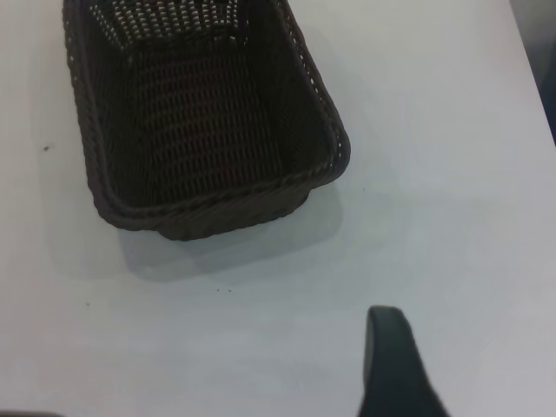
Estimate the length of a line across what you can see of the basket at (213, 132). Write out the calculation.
True size: about 19.1 cm
Edge pixels: (81, 127), (324, 87)
Apparent size = sqrt((324 - 81)^2 + (127 - 87)^2) = 246 px
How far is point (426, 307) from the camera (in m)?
0.444
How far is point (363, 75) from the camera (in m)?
0.577
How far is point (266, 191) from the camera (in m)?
0.376
